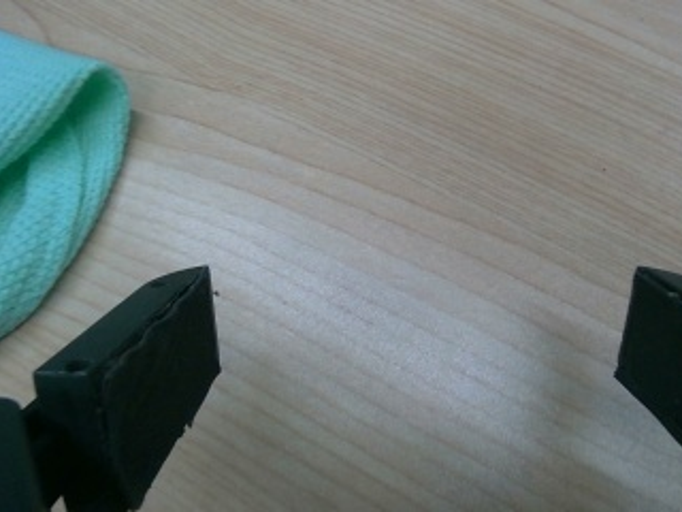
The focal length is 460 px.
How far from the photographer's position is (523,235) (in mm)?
123

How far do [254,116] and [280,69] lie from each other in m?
0.020

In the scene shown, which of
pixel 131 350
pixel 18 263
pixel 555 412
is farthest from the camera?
pixel 18 263

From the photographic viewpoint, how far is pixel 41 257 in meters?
0.128

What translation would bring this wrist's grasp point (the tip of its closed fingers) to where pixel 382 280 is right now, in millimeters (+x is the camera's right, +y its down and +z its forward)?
(-7, 0, 11)

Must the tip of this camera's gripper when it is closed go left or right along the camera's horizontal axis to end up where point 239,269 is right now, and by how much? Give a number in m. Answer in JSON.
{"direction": "left", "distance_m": 0.045}

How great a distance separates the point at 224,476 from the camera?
10.9 cm

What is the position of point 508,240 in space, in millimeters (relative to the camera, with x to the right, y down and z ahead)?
(46, -4, 123)

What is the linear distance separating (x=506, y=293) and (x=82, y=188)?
0.395 ft

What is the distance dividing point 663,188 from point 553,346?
5.8cm

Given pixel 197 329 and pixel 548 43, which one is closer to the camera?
pixel 197 329

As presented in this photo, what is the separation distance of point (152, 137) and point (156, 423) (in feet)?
0.337

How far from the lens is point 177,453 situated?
112mm

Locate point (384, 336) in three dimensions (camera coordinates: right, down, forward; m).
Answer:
(0.011, 0.020, 0.117)

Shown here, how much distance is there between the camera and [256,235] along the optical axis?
132mm

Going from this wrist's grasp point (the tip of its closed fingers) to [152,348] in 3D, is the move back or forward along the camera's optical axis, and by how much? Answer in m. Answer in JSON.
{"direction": "back", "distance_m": 0.041}

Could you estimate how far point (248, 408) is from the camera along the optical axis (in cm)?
11.4

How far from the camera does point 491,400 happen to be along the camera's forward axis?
10.8cm

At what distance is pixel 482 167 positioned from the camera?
0.433ft

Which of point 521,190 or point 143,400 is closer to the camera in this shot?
point 143,400

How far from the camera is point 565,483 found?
0.100m

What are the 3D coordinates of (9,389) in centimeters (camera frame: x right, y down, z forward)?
(-8.3, 3.4, 12.3)

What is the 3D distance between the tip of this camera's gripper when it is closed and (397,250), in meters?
0.016

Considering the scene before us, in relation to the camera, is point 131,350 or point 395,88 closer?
point 131,350

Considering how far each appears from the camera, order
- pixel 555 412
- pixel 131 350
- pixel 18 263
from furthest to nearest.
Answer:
1. pixel 18 263
2. pixel 555 412
3. pixel 131 350

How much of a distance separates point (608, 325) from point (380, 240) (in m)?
0.063
